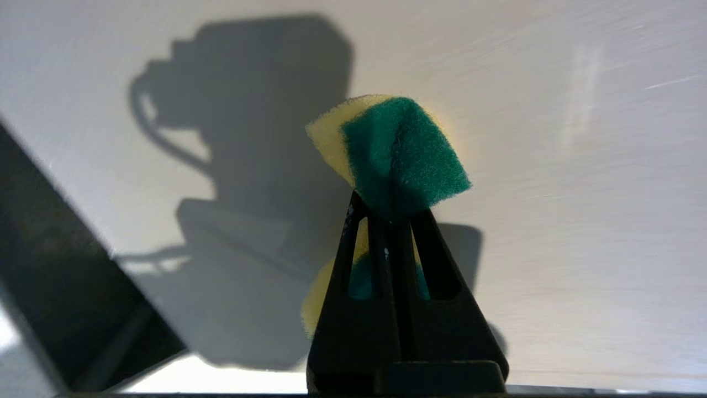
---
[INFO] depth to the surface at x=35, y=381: 276 millimeters.
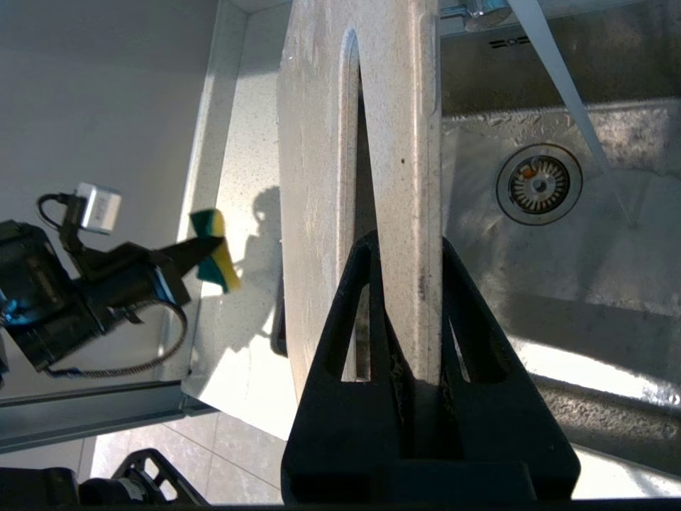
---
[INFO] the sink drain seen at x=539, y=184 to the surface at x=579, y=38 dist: 195 millimeters.
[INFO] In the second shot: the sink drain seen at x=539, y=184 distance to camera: 631 millimeters.
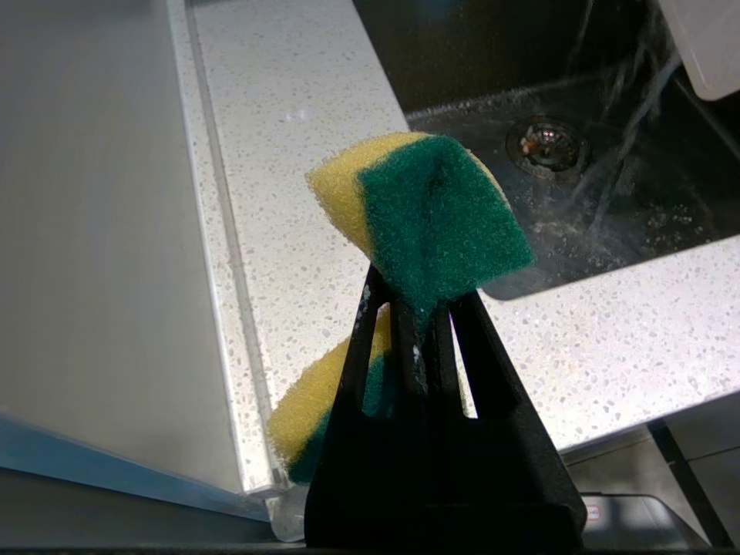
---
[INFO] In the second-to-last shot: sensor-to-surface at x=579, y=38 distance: 495 millimeters.
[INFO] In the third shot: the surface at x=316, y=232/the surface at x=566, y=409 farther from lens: The surface at x=316, y=232.
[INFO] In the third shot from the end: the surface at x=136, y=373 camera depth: 307 millimeters.
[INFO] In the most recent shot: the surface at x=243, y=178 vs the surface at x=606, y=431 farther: The surface at x=243, y=178.
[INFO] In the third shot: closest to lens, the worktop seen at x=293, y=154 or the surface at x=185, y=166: The surface at x=185, y=166.
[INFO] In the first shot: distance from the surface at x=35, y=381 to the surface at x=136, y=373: 67 millimeters.
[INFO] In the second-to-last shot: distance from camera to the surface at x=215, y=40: 695 millimeters.
